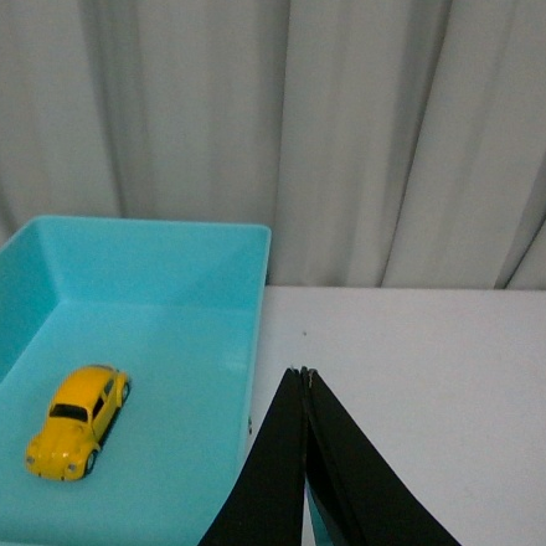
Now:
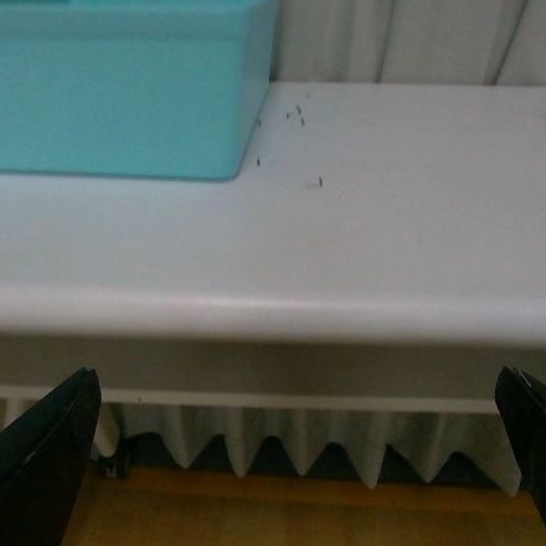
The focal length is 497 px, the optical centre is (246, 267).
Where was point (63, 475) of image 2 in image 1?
on the gripper
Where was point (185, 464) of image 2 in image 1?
hidden
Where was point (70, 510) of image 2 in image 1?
on the gripper
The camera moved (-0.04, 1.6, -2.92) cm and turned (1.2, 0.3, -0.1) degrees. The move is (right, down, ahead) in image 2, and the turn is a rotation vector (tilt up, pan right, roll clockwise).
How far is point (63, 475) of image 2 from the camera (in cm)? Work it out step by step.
In image 1: it moves with the camera, so can't triangulate
Depth by eye ≈ 8.5 cm
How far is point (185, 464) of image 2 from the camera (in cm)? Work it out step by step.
In image 1: hidden, so can't triangulate
Depth by eye ≈ 87.8 cm
